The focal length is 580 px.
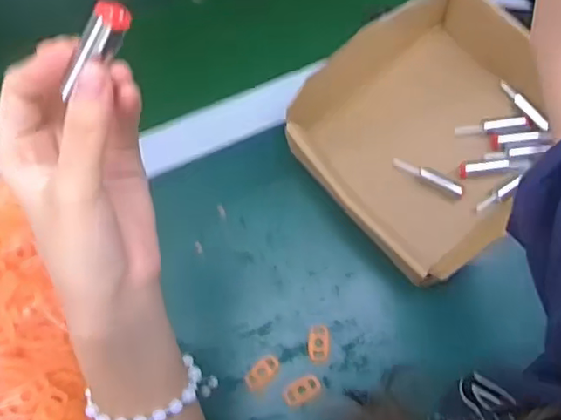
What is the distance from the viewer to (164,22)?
0.951 m

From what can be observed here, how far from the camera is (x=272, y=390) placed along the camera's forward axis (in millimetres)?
486

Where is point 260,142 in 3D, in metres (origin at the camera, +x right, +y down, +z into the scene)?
(-0.018, -0.062, 0.539)

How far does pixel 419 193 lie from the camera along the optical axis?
53.3 centimetres

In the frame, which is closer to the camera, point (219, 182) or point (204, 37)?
point (219, 182)

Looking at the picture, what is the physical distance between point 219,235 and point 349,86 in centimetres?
17.9

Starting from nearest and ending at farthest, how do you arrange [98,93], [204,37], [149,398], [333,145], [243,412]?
[98,93] < [149,398] < [243,412] < [333,145] < [204,37]

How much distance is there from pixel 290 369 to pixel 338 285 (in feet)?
0.273

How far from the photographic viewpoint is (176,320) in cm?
50.6

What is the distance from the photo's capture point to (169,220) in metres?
0.521

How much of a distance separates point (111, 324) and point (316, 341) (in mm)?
240

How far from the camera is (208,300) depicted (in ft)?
1.684

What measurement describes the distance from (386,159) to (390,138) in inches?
0.81

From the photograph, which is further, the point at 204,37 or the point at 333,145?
the point at 204,37

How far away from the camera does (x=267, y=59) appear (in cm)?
98.2

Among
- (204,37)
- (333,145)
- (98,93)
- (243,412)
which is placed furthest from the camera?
(204,37)

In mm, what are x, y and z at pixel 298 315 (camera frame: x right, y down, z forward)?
(16, 92, 508)

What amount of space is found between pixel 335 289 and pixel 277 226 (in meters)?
0.077

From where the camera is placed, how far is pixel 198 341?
503mm

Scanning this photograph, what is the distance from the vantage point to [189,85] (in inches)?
39.17

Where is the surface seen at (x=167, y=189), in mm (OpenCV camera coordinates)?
(-101, -18, 525)

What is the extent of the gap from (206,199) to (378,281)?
170mm
